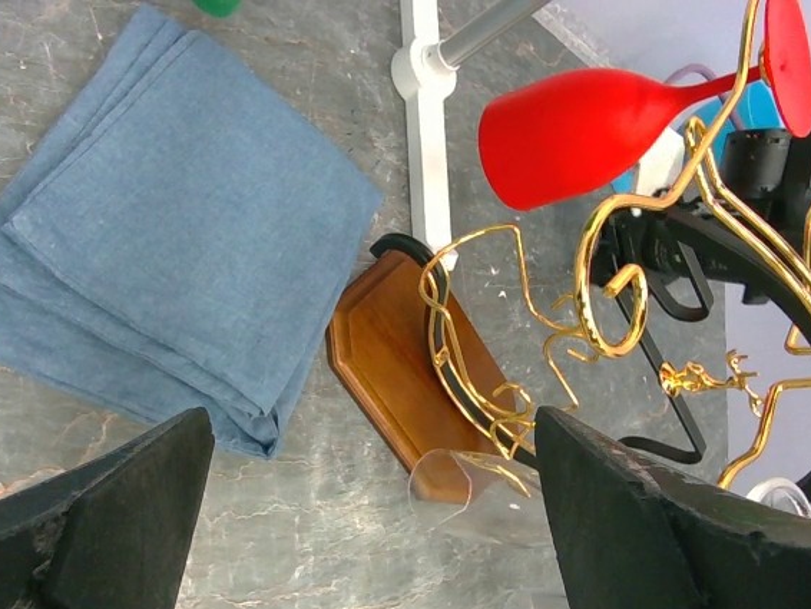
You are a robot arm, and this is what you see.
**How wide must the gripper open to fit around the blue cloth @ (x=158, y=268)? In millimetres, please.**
203 mm

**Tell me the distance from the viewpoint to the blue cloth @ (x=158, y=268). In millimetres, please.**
340 mm

